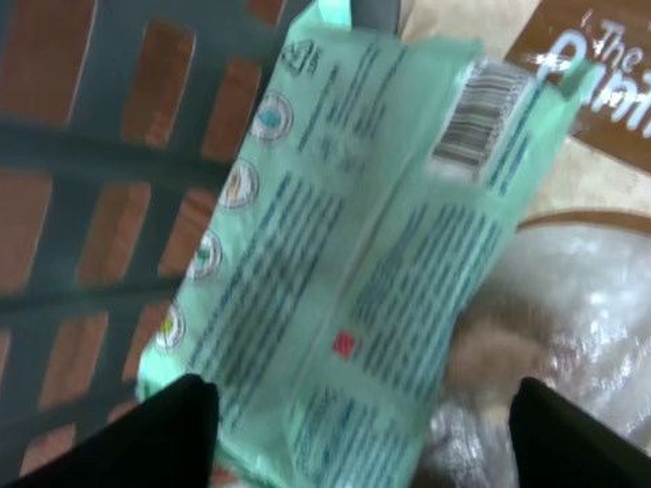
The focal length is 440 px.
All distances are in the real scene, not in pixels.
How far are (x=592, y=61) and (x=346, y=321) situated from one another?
0.091 m

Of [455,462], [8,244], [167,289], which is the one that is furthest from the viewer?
[167,289]

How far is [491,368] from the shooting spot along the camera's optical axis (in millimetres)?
112

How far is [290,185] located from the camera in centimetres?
11.3

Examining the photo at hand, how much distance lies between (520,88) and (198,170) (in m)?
0.084

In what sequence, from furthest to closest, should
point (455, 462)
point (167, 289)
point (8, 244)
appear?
point (167, 289), point (455, 462), point (8, 244)

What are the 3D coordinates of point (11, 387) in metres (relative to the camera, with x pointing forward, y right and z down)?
(0.110, -0.075, 0.034)

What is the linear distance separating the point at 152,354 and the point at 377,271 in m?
0.066

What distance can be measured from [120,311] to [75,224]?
0.032 metres

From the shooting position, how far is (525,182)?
9.2 cm

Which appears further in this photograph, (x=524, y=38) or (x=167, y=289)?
(x=167, y=289)

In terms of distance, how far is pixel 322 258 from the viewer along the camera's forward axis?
0.107 meters

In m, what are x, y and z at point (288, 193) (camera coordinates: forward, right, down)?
(0.113, -0.009, -0.013)

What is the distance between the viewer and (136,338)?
135 mm

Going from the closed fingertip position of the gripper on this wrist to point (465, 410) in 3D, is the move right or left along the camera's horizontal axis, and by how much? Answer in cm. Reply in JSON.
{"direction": "right", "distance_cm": 3.1}

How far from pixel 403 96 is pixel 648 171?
0.210 feet

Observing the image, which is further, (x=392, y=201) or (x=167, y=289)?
(x=167, y=289)

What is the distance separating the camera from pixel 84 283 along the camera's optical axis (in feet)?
0.368

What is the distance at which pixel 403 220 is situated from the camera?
0.327ft

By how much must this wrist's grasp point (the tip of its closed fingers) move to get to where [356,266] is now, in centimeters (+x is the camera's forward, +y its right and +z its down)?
(0.8, 0.2, -2.9)

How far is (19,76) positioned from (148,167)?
33 millimetres

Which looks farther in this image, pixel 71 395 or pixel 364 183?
pixel 71 395

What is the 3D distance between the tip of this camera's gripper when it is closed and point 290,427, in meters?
0.018

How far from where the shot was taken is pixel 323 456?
0.098 meters

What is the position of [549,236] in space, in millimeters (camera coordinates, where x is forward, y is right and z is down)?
(112, 59, -2)

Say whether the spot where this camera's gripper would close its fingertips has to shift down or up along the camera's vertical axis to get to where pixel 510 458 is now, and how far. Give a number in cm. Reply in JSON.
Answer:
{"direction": "down", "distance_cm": 2.2}

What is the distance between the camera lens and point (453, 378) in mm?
114
